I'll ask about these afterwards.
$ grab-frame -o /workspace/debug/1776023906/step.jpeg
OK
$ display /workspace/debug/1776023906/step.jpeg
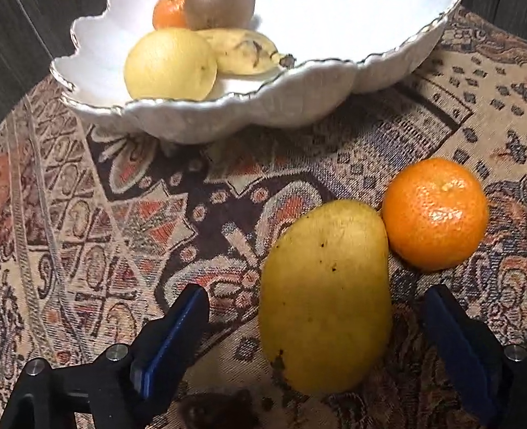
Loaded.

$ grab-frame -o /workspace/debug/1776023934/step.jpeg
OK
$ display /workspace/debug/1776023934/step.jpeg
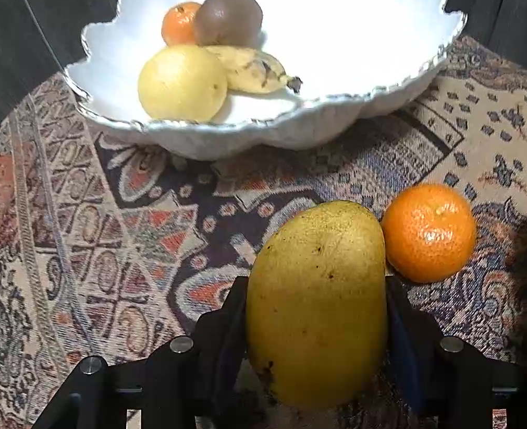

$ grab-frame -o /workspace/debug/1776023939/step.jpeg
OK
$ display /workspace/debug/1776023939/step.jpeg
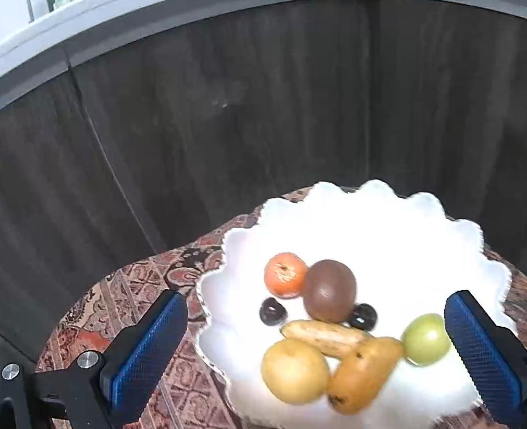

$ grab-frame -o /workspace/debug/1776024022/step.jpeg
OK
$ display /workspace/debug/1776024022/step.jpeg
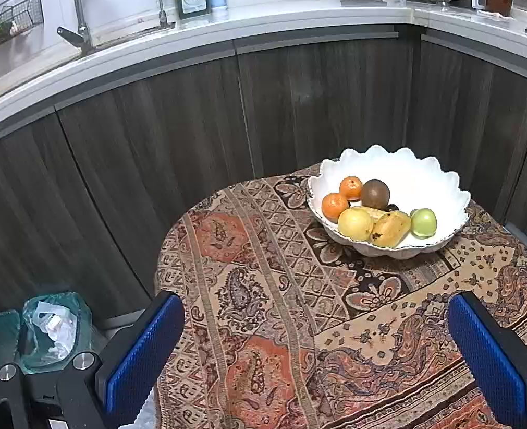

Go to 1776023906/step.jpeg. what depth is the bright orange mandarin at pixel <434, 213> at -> 4.1 in
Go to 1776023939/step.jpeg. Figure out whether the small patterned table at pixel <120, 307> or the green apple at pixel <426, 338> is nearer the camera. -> the green apple
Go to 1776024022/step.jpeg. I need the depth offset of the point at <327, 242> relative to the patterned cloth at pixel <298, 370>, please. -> 6.4 in
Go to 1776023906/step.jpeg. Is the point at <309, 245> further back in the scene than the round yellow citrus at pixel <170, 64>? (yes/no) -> no
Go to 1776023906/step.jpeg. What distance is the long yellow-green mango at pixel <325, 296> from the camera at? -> 3.9 in
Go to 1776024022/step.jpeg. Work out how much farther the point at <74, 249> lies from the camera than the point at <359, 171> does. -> 5.4 in
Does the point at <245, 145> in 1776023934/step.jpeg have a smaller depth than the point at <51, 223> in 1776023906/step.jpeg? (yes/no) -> yes
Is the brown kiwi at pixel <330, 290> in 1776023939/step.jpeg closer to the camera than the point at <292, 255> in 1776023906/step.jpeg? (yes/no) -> no
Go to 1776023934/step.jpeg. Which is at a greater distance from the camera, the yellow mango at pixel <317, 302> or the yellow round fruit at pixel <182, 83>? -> the yellow round fruit
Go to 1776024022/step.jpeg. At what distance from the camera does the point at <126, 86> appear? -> 22.1 in
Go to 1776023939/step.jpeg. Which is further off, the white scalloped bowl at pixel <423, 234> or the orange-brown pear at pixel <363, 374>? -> the white scalloped bowl
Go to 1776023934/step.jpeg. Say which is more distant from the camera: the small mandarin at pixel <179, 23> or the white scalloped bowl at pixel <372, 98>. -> the small mandarin
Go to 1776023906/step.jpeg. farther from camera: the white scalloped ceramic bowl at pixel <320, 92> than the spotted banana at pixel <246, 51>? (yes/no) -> no
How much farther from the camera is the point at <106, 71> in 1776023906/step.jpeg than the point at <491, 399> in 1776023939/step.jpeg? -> 5.6 in
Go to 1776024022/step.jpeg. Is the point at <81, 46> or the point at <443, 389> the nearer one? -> the point at <443, 389>
